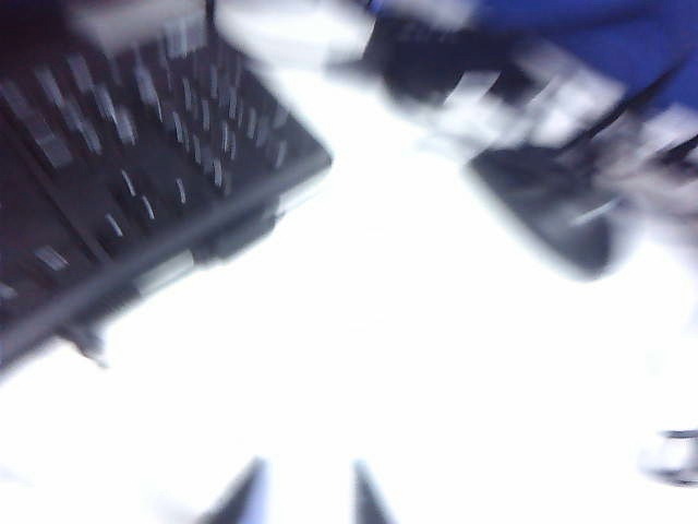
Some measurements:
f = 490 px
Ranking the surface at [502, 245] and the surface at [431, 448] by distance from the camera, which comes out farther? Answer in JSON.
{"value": "surface at [502, 245]"}
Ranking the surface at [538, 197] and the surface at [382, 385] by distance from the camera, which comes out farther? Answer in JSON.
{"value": "surface at [538, 197]"}
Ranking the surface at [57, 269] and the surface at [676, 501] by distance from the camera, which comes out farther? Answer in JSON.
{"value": "surface at [676, 501]"}
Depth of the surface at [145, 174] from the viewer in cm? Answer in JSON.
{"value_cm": 26.3}
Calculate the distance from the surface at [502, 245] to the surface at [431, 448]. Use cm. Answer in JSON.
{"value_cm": 12.8}
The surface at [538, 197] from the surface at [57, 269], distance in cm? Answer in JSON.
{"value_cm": 24.8}
